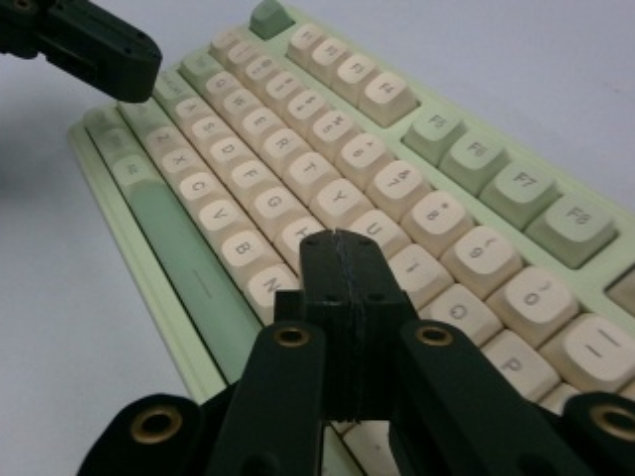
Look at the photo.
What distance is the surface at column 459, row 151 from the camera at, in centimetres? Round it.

15 centimetres

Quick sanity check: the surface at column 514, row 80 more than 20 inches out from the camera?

no

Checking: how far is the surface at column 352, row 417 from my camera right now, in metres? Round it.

0.08 metres

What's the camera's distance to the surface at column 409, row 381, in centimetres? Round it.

7 centimetres

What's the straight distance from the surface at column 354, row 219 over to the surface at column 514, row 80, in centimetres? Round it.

14 centimetres

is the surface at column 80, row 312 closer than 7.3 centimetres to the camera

no

